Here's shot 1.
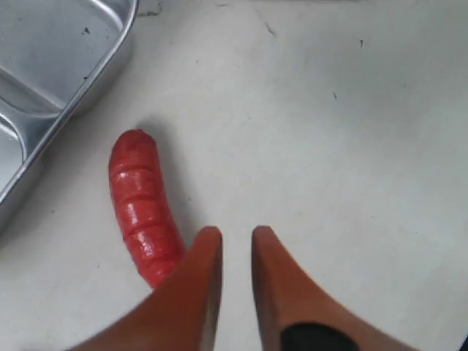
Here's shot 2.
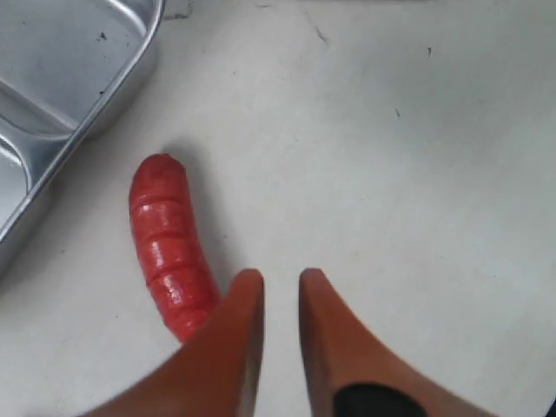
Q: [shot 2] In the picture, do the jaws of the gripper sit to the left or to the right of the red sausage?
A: right
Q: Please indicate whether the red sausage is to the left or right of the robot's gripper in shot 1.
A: left
